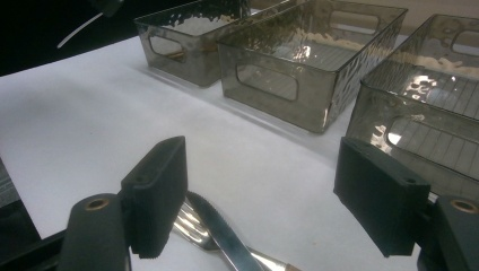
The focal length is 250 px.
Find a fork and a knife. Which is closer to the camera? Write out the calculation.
Fork: pixel (190, 227), depth ≈ 19.5 cm
Knife: pixel (235, 251), depth ≈ 16.8 cm
Comparison: 16.8 < 19.5
Closer to the camera: knife
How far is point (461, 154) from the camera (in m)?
0.240
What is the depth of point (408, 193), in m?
0.068
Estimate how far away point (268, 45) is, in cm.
39.7
